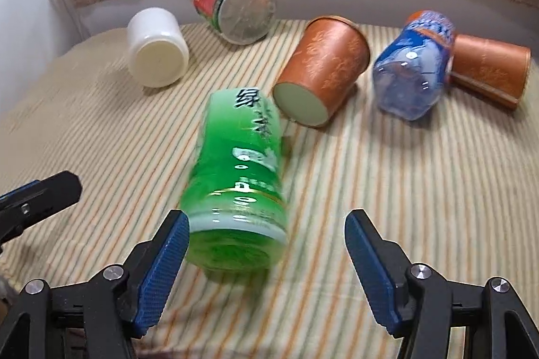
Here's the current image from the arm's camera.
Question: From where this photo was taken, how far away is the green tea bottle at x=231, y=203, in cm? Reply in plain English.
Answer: The green tea bottle at x=231, y=203 lies at roughly 14 cm from the camera.

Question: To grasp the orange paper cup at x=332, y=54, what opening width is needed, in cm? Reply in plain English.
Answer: The estimated width of the orange paper cup at x=332, y=54 is 6 cm.

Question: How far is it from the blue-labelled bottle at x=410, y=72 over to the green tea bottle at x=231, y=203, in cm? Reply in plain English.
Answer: The 3D distance between the blue-labelled bottle at x=410, y=72 and the green tea bottle at x=231, y=203 comes to 17 cm.

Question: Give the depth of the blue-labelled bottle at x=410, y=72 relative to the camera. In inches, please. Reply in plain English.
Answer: The depth of the blue-labelled bottle at x=410, y=72 is 8 in.

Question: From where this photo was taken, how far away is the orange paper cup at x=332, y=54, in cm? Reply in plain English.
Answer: The distance between the lens and the orange paper cup at x=332, y=54 is 23 cm.

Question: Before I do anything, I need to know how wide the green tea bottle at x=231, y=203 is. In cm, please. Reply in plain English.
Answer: For the green tea bottle at x=231, y=203, the width is 5 cm.

